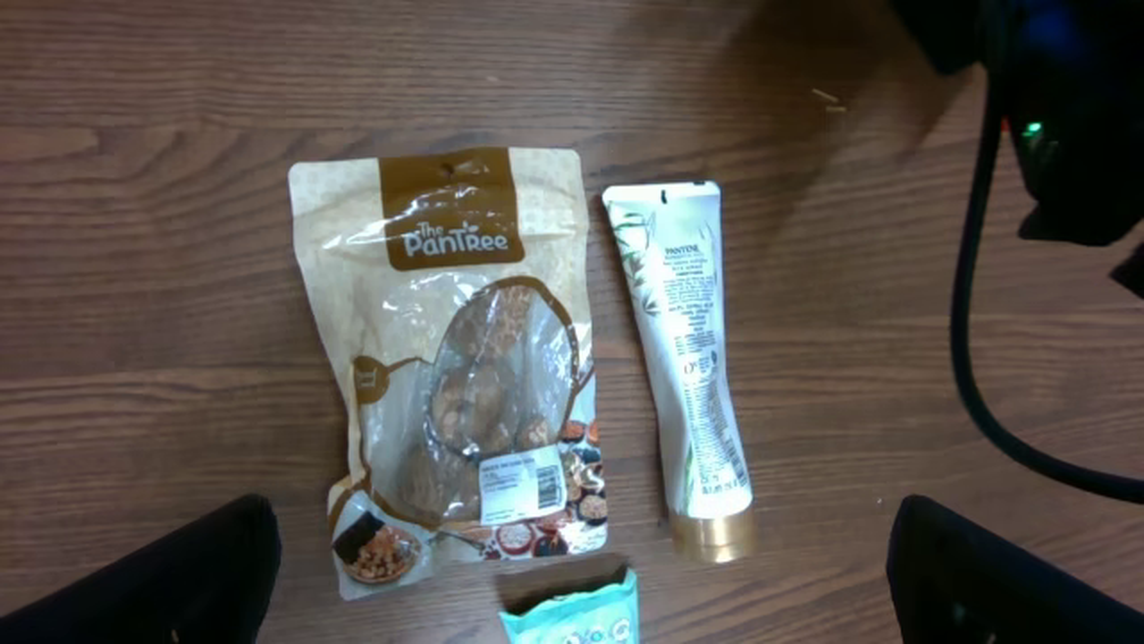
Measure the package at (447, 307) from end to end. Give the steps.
Physical size ≈ 21.7 cm
Edges: (435, 155), (469, 560)
Size in the image = √((469 - 435)² + (560 - 155)²) = 406 px
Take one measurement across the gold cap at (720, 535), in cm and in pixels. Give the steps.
Physical size ≈ 4.5 cm
Edges: (672, 539), (754, 533)
Size in the image = √((754 - 672)² + (539 - 533)²) = 82 px
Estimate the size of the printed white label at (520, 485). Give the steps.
Physical size ≈ 4.6 cm
Edges: (481, 493), (563, 477)
Size in the image = √((563 - 481)² + (493 - 477)²) = 84 px
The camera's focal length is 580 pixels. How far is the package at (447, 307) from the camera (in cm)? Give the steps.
Distance from the camera = focal length × physical size / size in the image = 580 × 21.7 / 406 = 31.0 cm
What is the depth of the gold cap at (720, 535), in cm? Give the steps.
Distance from the camera = focal length × physical size / size in the image = 580 × 4.5 / 82 = 31.8 cm
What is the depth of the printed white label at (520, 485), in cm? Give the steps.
Distance from the camera = focal length × physical size / size in the image = 580 × 4.6 / 84 = 31.8 cm
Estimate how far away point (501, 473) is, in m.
0.31
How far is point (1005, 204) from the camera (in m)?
0.40
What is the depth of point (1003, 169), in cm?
39.7
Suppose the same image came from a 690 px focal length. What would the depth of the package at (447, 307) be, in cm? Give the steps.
Distance from the camera = focal length × physical size / size in the image = 690 × 21.7 / 406 = 36.9 cm
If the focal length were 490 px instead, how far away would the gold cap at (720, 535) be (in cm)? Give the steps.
Distance from the camera = focal length × physical size / size in the image = 490 × 4.5 / 82 = 26.9 cm
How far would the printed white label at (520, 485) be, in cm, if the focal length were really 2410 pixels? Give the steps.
Distance from the camera = focal length × physical size / size in the image = 2410 × 4.6 / 84 = 132.0 cm
